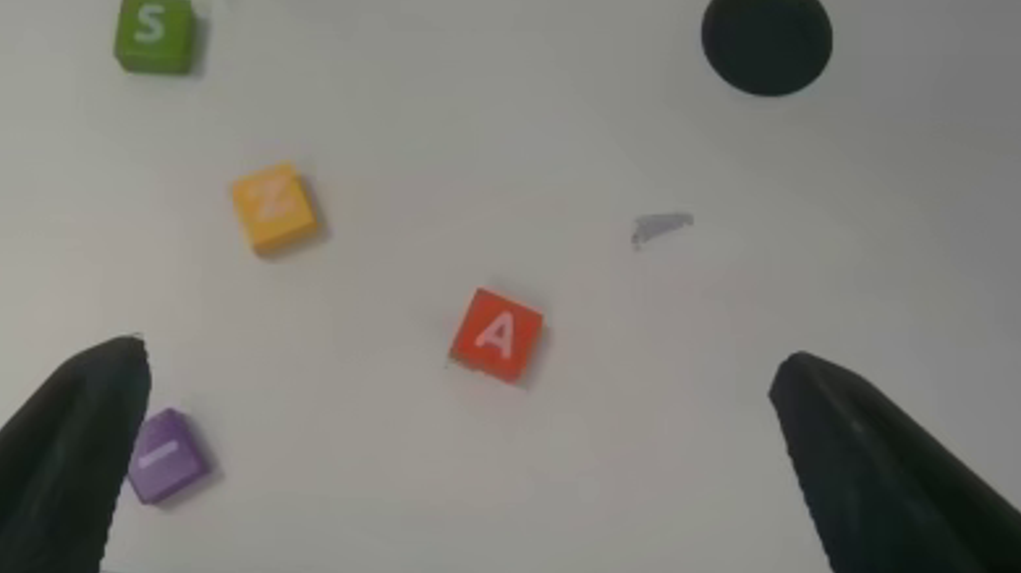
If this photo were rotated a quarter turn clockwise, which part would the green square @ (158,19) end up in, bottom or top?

top

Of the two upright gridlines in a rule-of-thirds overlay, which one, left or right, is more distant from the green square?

right

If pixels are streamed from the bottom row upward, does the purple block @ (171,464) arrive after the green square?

no

